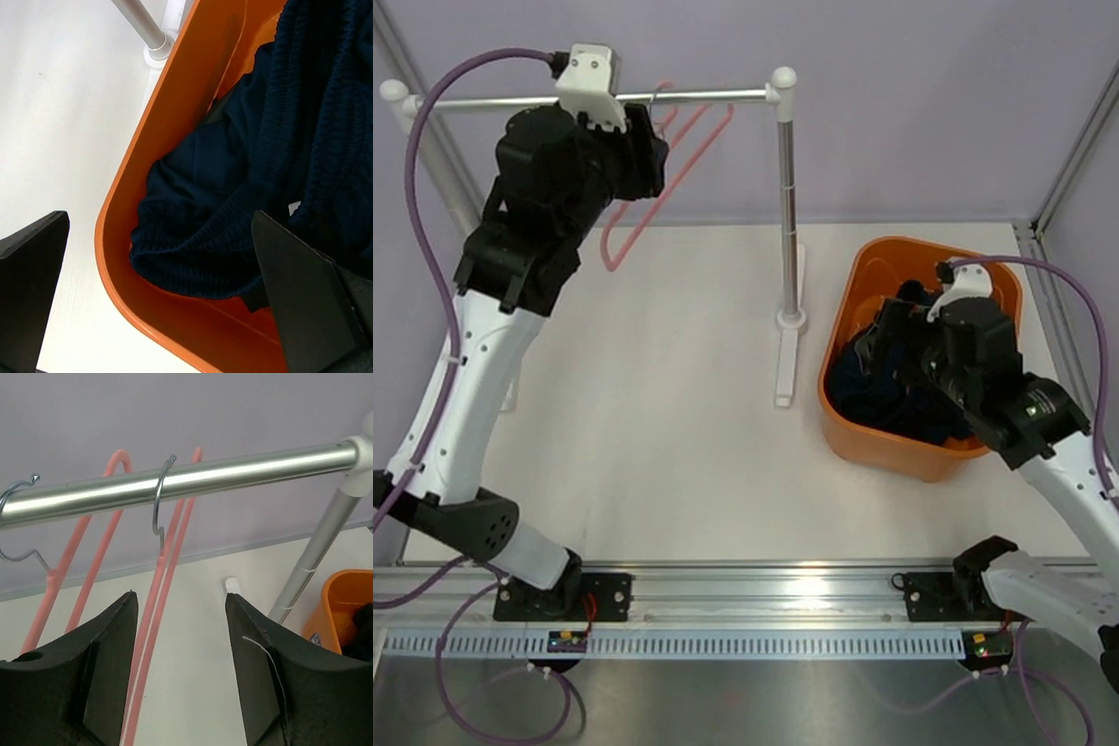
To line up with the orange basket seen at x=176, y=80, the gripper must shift right.
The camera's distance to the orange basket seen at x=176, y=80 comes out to 28 centimeters.
